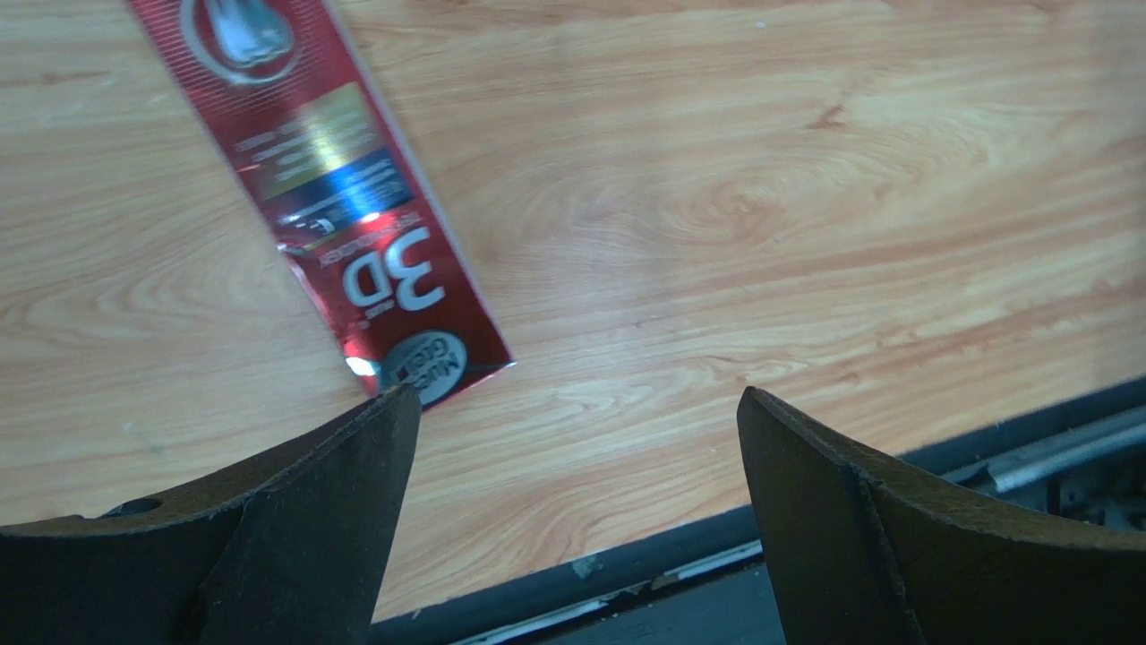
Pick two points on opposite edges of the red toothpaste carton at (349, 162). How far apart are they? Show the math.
Actual size ≈ 5.5 cm
Edges: (262, 216), (400, 132)
Size in the image = √((400 − 262)² + (216 − 132)²) = 162 px
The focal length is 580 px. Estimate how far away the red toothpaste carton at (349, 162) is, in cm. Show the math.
Depth = focal length × actual size / size in the image = 580 × 5.5 / 162 = 19.7 cm
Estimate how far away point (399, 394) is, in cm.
13.4
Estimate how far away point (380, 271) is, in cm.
21.3
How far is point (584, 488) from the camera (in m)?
0.296
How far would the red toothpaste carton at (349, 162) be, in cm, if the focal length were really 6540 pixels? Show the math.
Depth = focal length × actual size / size in the image = 6540 × 5.5 / 162 = 222.0 cm
